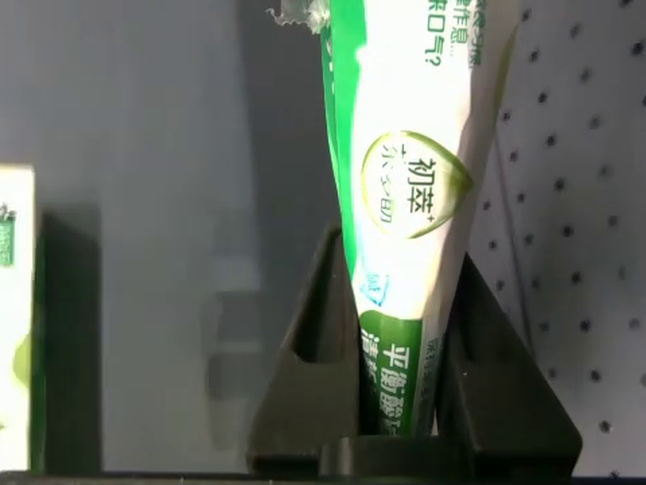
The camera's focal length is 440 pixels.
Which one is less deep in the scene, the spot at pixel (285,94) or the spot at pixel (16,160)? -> spot at pixel (16,160)
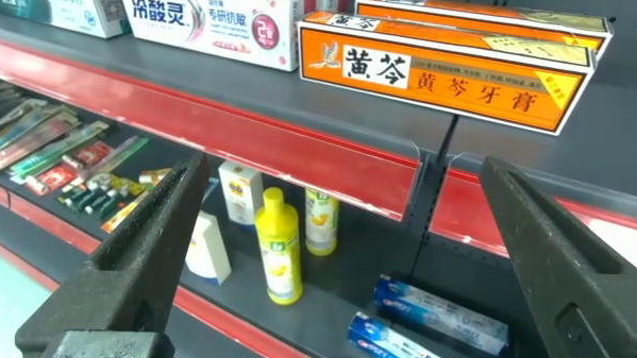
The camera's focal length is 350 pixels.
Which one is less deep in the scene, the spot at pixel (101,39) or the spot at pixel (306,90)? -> spot at pixel (306,90)
